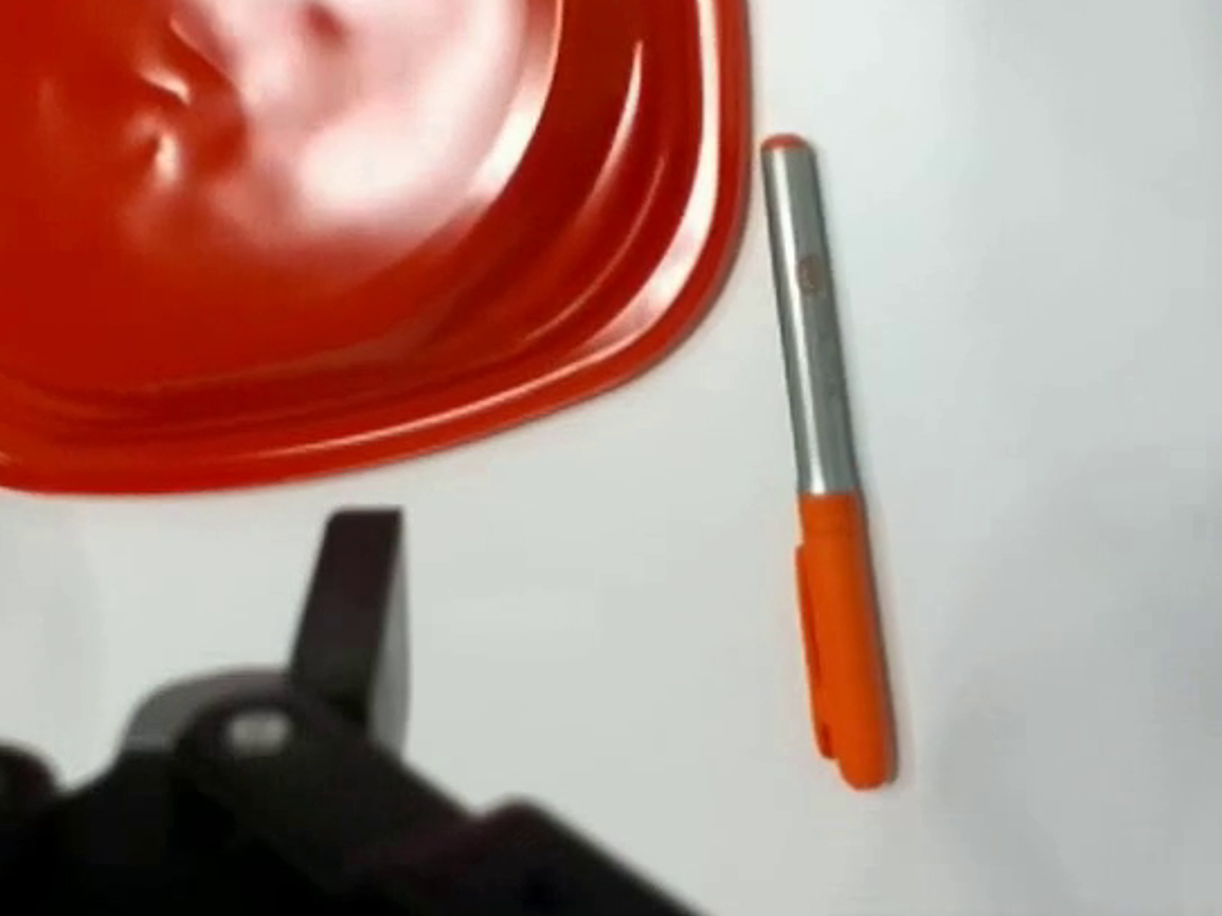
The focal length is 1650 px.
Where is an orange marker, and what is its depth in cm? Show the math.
Position in the image: (838, 543)
Edges: (776, 136), (861, 789)
Apparent size = √((861 − 776)² + (789 − 136)²) = 659 px
Physical size ≈ 13.8 cm
Distance = focal length × physical size ÷ apparent size = 1650 × 13.8 ÷ 659 = 34.6 cm
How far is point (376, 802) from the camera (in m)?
0.105
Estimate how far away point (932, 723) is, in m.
0.348
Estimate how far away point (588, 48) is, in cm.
34.6
